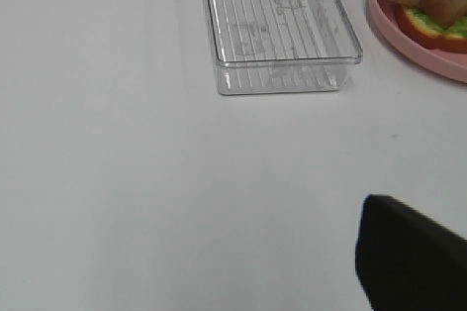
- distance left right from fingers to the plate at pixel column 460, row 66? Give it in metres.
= right 0.282
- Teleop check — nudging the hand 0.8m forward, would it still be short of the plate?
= No
